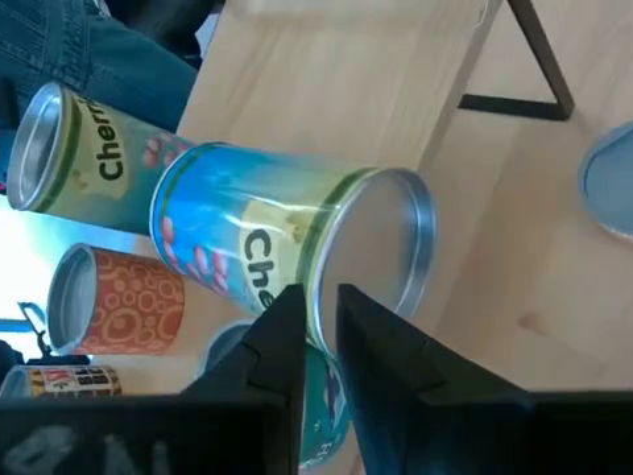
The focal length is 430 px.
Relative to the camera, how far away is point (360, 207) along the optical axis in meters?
0.12

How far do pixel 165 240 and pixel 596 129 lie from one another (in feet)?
0.88

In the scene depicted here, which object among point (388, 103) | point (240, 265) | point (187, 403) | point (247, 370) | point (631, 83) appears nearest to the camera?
point (187, 403)

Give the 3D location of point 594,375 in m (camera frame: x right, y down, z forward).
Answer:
(0.157, 0.079, 0.255)

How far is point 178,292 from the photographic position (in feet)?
0.85

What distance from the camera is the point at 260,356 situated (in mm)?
67

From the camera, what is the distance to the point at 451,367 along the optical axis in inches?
2.61

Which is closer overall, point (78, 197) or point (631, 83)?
point (78, 197)

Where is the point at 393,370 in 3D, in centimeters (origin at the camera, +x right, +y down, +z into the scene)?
(1.2, 2.1, 6.9)

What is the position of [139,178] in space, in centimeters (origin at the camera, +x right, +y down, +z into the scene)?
(-9.3, -3.1, 21.6)

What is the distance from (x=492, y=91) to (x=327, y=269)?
0.27 m

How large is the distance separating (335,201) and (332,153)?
9.5 centimetres

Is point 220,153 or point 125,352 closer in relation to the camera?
point 220,153

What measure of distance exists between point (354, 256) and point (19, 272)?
10.401 feet

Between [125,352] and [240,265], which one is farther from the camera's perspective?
[125,352]

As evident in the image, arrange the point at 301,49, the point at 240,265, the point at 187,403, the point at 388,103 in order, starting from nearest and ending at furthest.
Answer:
the point at 187,403 < the point at 240,265 < the point at 388,103 < the point at 301,49

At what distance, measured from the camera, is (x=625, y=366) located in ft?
0.81

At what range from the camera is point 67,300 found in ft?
0.83

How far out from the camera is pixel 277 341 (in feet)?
0.24

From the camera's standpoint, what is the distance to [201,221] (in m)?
0.15

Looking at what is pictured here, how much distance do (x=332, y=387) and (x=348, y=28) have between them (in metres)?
0.17

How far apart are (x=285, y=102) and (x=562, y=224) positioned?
0.19m

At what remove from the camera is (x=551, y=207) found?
0.939ft
